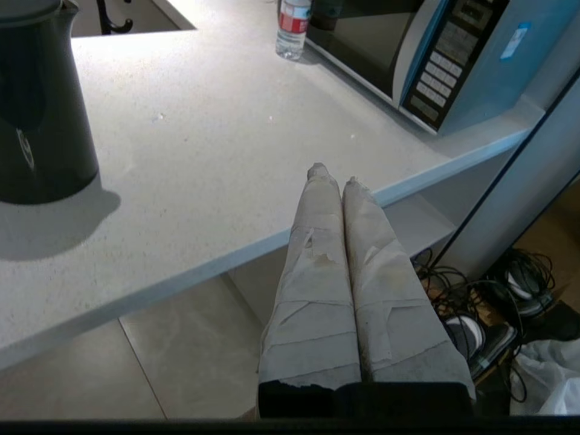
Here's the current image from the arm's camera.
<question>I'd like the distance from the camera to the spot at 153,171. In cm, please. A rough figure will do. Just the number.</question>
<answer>57</answer>
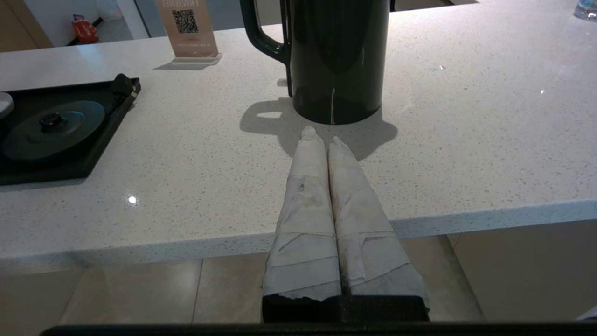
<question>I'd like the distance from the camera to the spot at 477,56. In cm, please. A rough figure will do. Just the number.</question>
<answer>54</answer>
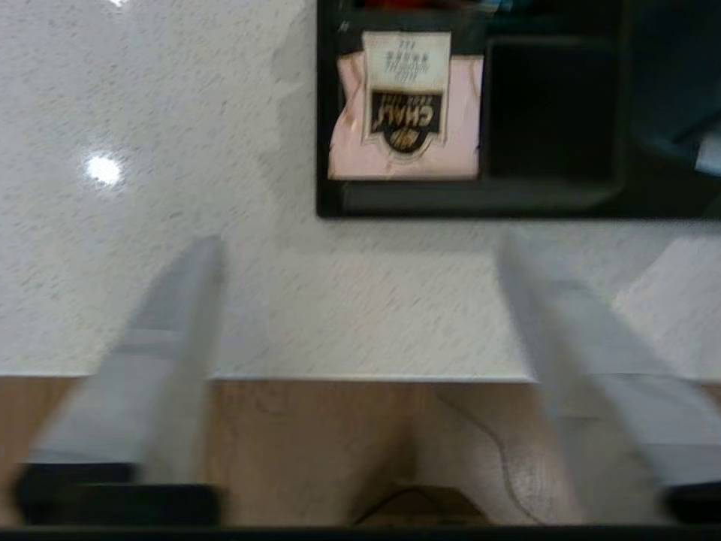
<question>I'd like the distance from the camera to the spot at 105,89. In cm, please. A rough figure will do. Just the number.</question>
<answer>35</answer>
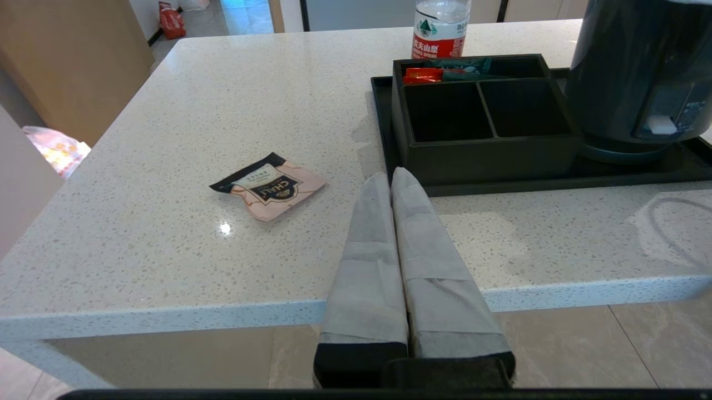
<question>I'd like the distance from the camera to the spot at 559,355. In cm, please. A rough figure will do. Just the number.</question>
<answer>110</answer>
